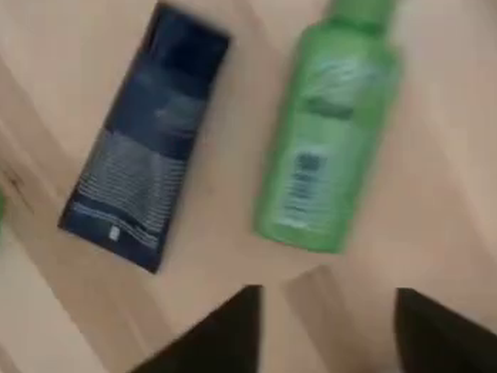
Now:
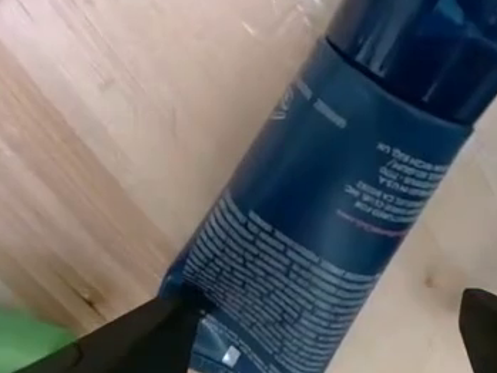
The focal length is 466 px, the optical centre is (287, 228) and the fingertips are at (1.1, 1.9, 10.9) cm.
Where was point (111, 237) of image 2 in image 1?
[30, 145]
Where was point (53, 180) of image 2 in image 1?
[2, 110]
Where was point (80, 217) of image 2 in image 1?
[13, 131]
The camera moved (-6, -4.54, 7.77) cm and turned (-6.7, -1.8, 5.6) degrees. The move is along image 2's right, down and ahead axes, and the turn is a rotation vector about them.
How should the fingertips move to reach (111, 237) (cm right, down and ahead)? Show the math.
In image 1: (30, 145)
Lens distortion: small
Without the rotation = (30, 145) rotated by (6.7, 1.8, -5.6) degrees = (33, 115)
Parallax in y = 115 - 237 = -122 px
Pixels from centre = 115 - 228 = -113 px
Depth = (focal length * move down - pixels from centre * move ahead) / parallax = (466 * (-4.54) - (-113) * 7.77) / (-122) = (-2115.64 - (-878.01)) / (-122) = -1237.63 / (-122) = 10.1 cm
Right of the camera = (x - centre x) * depth / focal length = (111 - 287) * 10.1 / 466 = -3.8 cm
Down from the camera = (y - centre y) * depth / focal length = (237 - 228) * 10.1 / 466 = 0.2 cm
Offset = (right, down, depth) - fingertips = (-3.8, 0.2, 10.1) - (1.1, 1.9, 10.9) = (-4.9, -1.7, -0.8) cm
Between the fingers? maybe
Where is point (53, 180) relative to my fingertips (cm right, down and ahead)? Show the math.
In image 1: (2, 110)
Lens distortion: small
Without the rotation = (2, 110) rotated by (6.7, 1.8, -5.6) degrees = (0, 82)
Parallax in y = 82 - 180 = -98 px
Pixels from centre = 82 - 228 = -146 px
Depth = (focal length * move down - pixels from centre * move ahead) / parallax = (466 * (-4.54) - (-146) * 7.77) / (-98) = (-2115.64 - (-1134.42)) / (-98) = -981.22 / (-98) = 10.0 cm
Right of the camera = (x - centre x) * depth / focal length = (53 - 287) * 10.0 / 466 = -5.0 cm
Down from the camera = (y - centre y) * depth / focal length = (180 - 228) * 10.0 / 466 = -1.0 cm
Offset = (right, down, depth) - fingertips = (-5.0, -1.0, 10.0) - (1.1, 1.9, 10.9) = (-6.1, -2.9, -0.9) cm
Between the fingers? no
